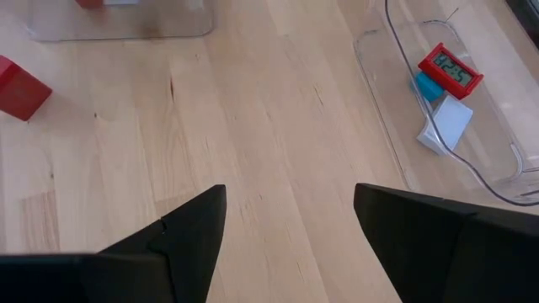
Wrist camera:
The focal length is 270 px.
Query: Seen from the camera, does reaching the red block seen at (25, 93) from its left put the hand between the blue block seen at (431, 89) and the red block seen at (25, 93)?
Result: no
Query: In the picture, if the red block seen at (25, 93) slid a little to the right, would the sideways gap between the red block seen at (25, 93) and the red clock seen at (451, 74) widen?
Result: no
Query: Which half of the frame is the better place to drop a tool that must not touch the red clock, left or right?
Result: left
